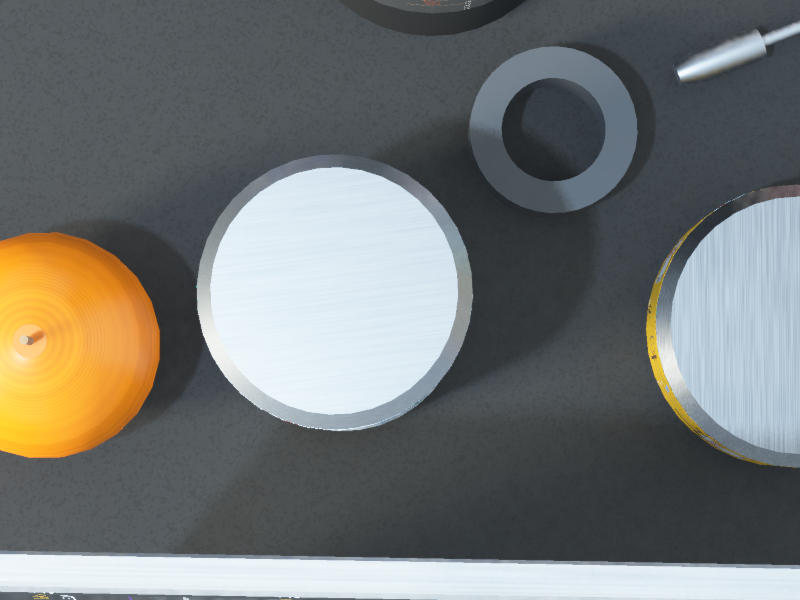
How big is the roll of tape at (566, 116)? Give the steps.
Real size ≈ 5.3 cm
Endpoints: (490, 192), (612, 71)
Size in pixels = sqrt((612 - 490)^2 + (192 - 71)^2) = 172 px
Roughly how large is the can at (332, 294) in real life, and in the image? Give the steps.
Real size ≈ 7.3 cm
Endpoints: (273, 414), (396, 169)
Size in pixels = sqrt((396 - 273)^2 + (414 - 169)^2) = 274 px
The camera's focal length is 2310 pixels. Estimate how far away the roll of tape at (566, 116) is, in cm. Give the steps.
Depth = focal length * real size / size in pixels = 2310 * 5.3 / 172 = 71.2 cm
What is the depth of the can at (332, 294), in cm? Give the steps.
Depth = focal length * real size / size in pixels = 2310 * 7.3 / 274 = 61.5 cm
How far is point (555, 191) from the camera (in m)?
0.707
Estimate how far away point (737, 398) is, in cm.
68.7
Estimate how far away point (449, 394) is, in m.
0.722
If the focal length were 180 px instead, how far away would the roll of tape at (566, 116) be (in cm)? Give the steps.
Depth = focal length * real size / size in pixels = 180 * 5.3 / 172 = 5.5 cm
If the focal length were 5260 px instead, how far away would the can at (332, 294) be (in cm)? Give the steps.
Depth = focal length * real size / size in pixels = 5260 * 7.3 / 274 = 140.1 cm
